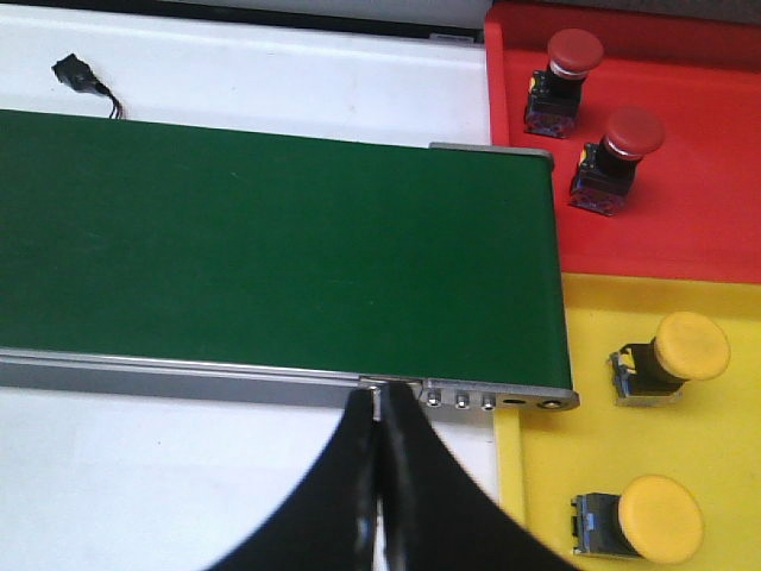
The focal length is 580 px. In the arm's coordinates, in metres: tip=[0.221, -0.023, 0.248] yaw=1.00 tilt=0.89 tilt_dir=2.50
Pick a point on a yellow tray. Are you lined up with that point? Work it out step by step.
Yellow tray: pixel (702, 440)
Spot straight below the gripper: (355, 548)
Gap right in the picture ~ 0.211 m
Gap up in the picture ~ 0.057 m
Picture right, in the arm's axes = (cos(yaw), sin(yaw)) = (cos(1.00), sin(1.00)) = (0.540, 0.841)
Picture up, in the arm's axes = (-sin(yaw), cos(yaw)) = (-0.841, 0.540)
Move = gap right * picture right + gap up * picture up = 0.211 * (0.540, 0.841) + 0.057 * (-0.841, 0.540) = (0.066, 0.208) m
Target = tip + move = (0.221, -0.023) + (0.066, 0.208) = (0.287, 0.185) m
Distance to move = sqrt(0.066**2 + 0.208**2) = 0.218 m
Lined up (within 0.02 m)? 0.218 >= 0.02, so no
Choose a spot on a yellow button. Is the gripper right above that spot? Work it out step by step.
Yellow button: pixel (659, 514)
Spot straight below the gripper: (355, 548)
Gap right in the picture ~ 0.134 m
Gap up in the picture ~ 0.005 m
Picture right, in the arm's axes = (cos(yaw), sin(yaw)) = (cos(1.00), sin(1.00)) = (0.540, 0.841)
Picture up, in the arm's axes = (-sin(yaw), cos(yaw)) = (-0.841, 0.540)
Move = gap right * picture right + gap up * picture up = 0.134 * (0.540, 0.841) + 0.005 * (-0.841, 0.540) = (0.068, 0.115) m
Target = tip + move = (0.221, -0.023) + (0.068, 0.115) = (0.289, 0.092) m
Distance to move = sqrt(0.068**2 + 0.115**2) = 0.134 m
Lined up (within 0.02 m)? 0.134 >= 0.02, so no
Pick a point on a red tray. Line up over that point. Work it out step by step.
Red tray: pixel (687, 223)
Spot straight below the gripper: (355, 548)
Gap right in the picture ~ 0.243 m
Gap up in the picture ~ 0.213 m
Picture right, in the arm's axes = (cos(yaw), sin(yaw)) = (cos(1.00), sin(1.00)) = (0.540, 0.841)
Picture up, in the arm's axes = (-sin(yaw), cos(yaw)) = (-0.841, 0.540)
Move = gap right * picture right + gap up * picture up = 0.243 * (0.540, 0.841) + 0.213 * (-0.841, 0.540) = (-0.048, 0.319) m
Target = tip + move = (0.221, -0.023) + (-0.048, 0.319) = (0.173, 0.296) m
Distance to move = sqrt((-0.048)**2 + 0.319**2) = 0.323 m
Lined up to begin with (within 0.02 m)? 0.323 >= 0.02, so no
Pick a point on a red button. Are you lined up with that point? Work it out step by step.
Red button: pixel (574, 48)
Spot straight below the gripper: (355, 548)
Gap right in the picture ~ 0.147 m
Gap up in the picture ~ 0.301 m
Picture right, in the arm's axes = (cos(yaw), sin(yaw)) = (cos(1.00), sin(1.00)) = (0.540, 0.841)
Picture up, in the arm's axes = (-sin(yaw), cos(yaw)) = (-0.841, 0.540)
Move = gap right * picture right + gap up * picture up = 0.147 * (0.540, 0.841) + 0.301 * (-0.841, 0.540) = (-0.174, 0.286) m
Target = tip + move = (0.221, -0.023) + (-0.174, 0.286) = (0.047, 0.263) m
Distance to move = sqrt((-0.174)**2 + 0.286**2) = 0.335 m
Lined up (within 0.02 m)? 0.335 >= 0.02, so no
